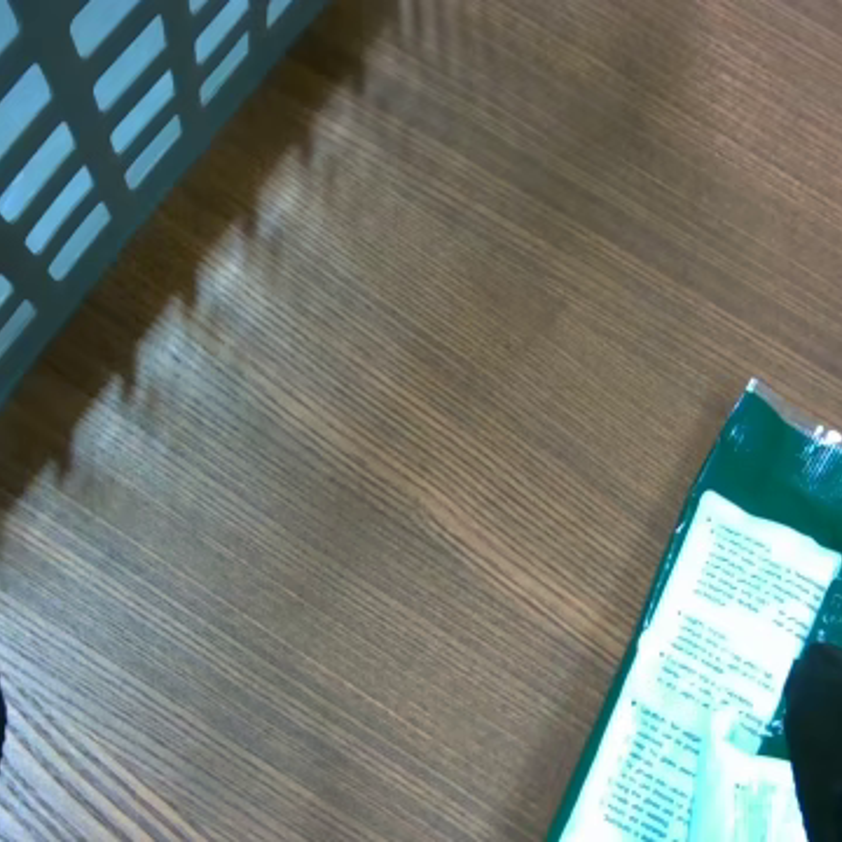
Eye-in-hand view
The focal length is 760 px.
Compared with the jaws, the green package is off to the right.
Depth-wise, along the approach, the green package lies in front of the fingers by 15 cm.
